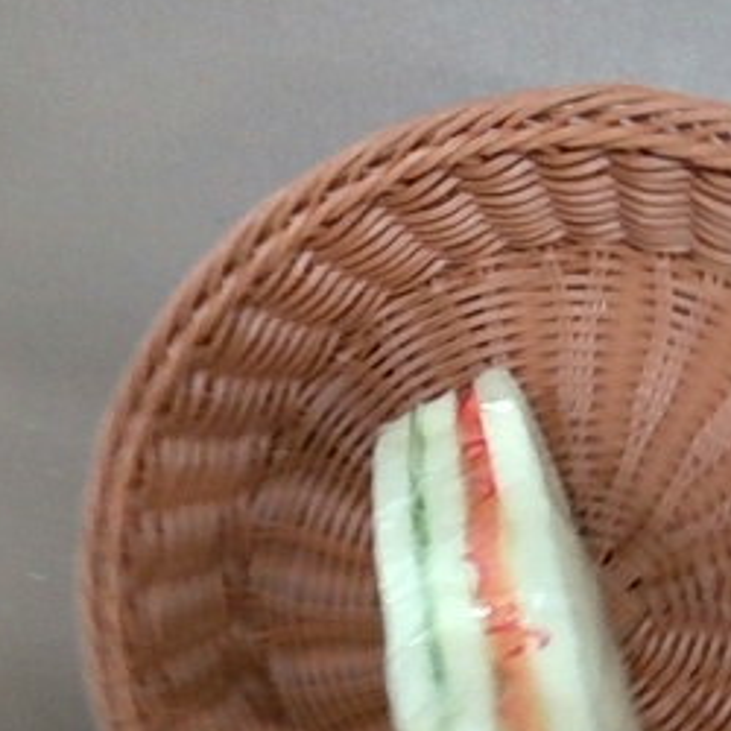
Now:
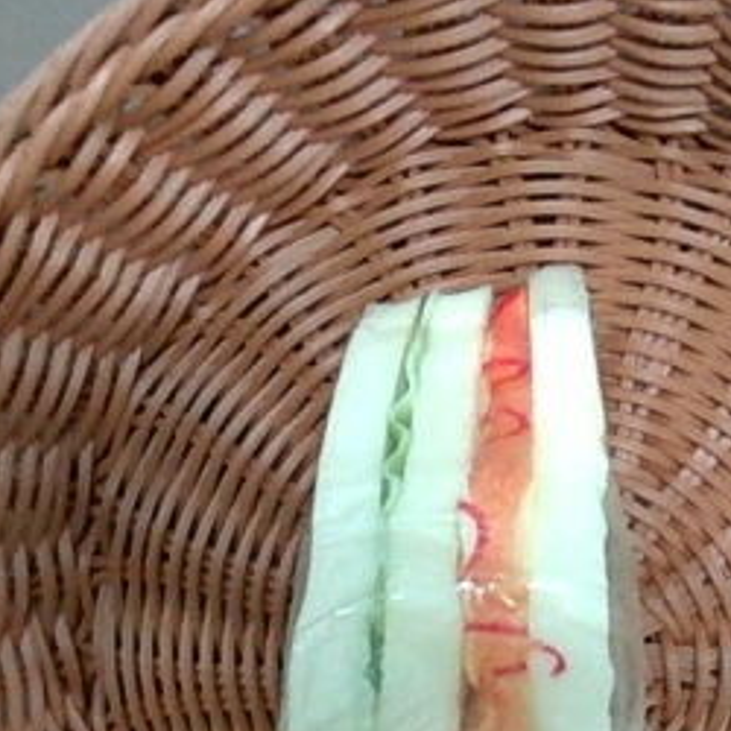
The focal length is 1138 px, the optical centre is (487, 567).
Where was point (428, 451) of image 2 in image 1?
[439, 523]
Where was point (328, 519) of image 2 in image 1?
[390, 584]
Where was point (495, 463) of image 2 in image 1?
[480, 522]
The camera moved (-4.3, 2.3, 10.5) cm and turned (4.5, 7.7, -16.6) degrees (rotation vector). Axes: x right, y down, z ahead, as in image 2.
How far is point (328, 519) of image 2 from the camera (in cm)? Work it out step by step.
Same point in image 1: (390, 584)
Lens distortion: small
With the camera's turn undone = (390, 584) rotated by (-4.5, -7.7, 16.6) degrees = (221, 622)
Disparity in x = 221 - 328 = -107 px
Pixels from centre = 221 - 487 = -266 px
Depth = (focal length * move right - pixels from centre * move ahead) / disparity = (1138 * (-4.3) - (-266) * 10.5) / (-107) = (-4893.4 - (-2793)) / (-107) = -2100.4 / (-107) = 19.6 cm
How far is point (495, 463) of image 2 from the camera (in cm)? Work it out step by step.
Same point in image 1: (480, 522)
Lens distortion: small
With the camera's turn undone = (480, 522) rotated by (-4.5, -7.7, 16.6) degrees = (328, 588)
Disparity in x = 328 - 495 = -167 px
Pixels from centre = 328 - 487 = -159 px
Depth = (focal length * move right - pixels from centre * move ahead) / disparity = (1138 * (-4.3) - (-159) * 10.5) / (-167) = (-4893.4 - (-1669.5)) / (-167) = -3223.9 / (-167) = 19.3 cm
